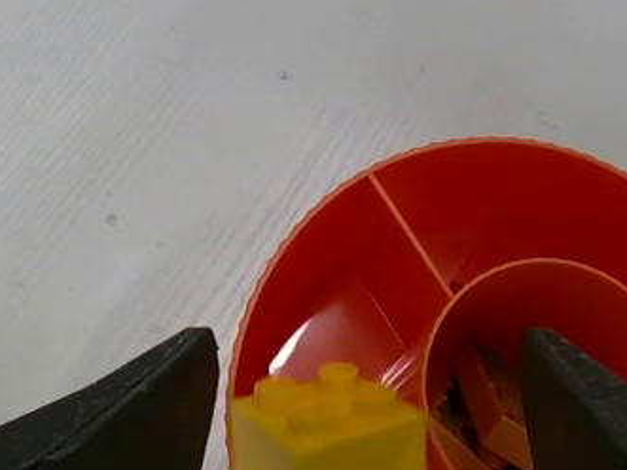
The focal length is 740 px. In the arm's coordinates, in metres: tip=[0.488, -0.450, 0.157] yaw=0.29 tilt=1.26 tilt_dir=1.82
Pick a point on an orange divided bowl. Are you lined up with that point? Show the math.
Orange divided bowl: pixel (465, 243)
Where the gripper would land if it went straight down: (354, 368)
Error right in the image ≈ 0.042 m
Error up in the image ≈ 0.060 m
Image right, in the arm's axes = (cos(yaw), sin(yaw)) = (cos(0.29), sin(0.29)) = (0.958, 0.286)
Image up, in the arm's axes = (-sin(yaw), cos(yaw)) = (-0.286, 0.958)
Move = error right * image right + error up * image up = 0.042 * (0.958, 0.286) + 0.060 * (-0.286, 0.958) = (0.023, 0.069) m
New position = tip + move = (0.488, -0.450) + (0.023, 0.069) = (0.511, -0.381) m
Distance to move = sqrt(0.023^2 + 0.069^2) = 0.073 m
Lined up (within 0.02 m)? 0.073 >= 0.02, so no
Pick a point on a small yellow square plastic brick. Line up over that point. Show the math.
Small yellow square plastic brick: pixel (330, 451)
Where the gripper would land if it went straight down: (354, 368)
Error right in the image ≈ -0.006 m
Error up in the image ≈ -0.020 m
Image right, in the arm's axes = (cos(yaw), sin(yaw)) = (cos(0.29), sin(0.29)) = (0.958, 0.286)
Image up, in the arm's axes = (-sin(yaw), cos(yaw)) = (-0.286, 0.958)
Move = error right * image right + error up * image up = -0.006 * (0.958, 0.286) + (-0.020) * (-0.286, 0.958) = (0.000, -0.021) m
New position = tip + move = (0.488, -0.450) + (0.000, -0.021) = (0.488, -0.471) m
Distance to move = sqrt(0.000^2 + (-0.021)^2) = 0.021 m
Lined up before the move (within 0.02 m)? 0.021 >= 0.02, so no
